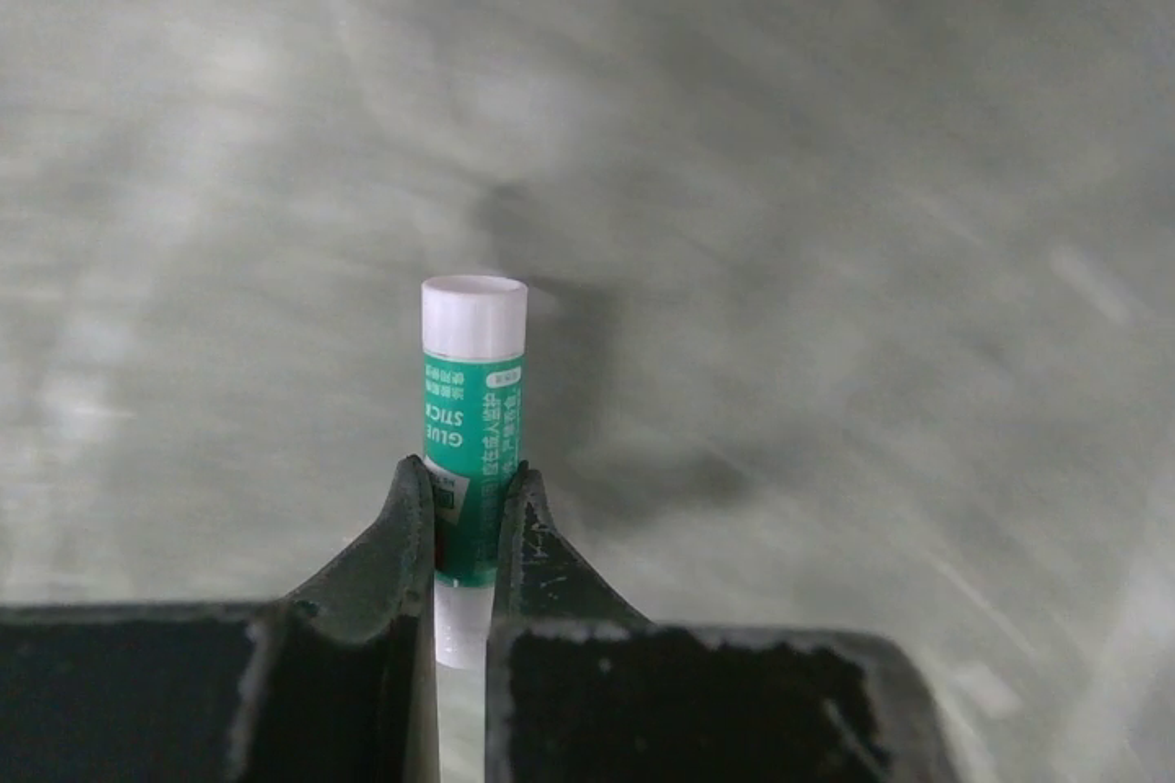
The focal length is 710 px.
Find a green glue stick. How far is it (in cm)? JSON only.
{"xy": [470, 302], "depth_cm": 12.0}
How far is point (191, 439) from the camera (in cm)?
18.1
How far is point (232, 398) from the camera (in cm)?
17.5
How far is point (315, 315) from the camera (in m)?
0.16
